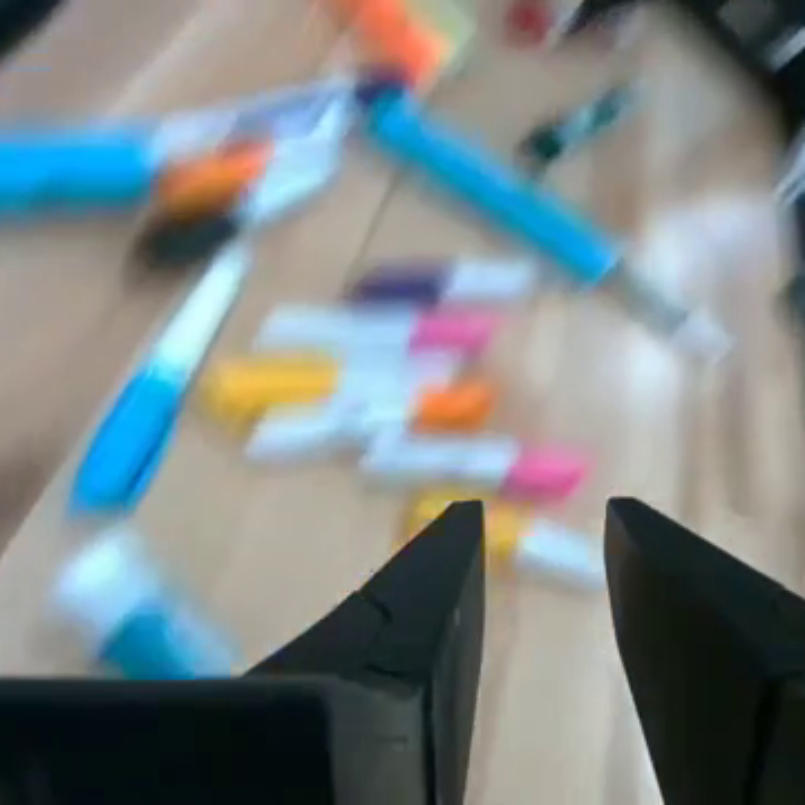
### Q: lateral offset of the pink marker at (x=488, y=461) from the end effector's fingertips. In centimetres, please. Answer in JSON. Use signs: + is right.
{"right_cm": -1.0}

### Along the approach direction, how far is the pink marker at (x=488, y=461) past the fingertips (centimetres)? Answer in JSON.
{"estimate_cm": 12.1}

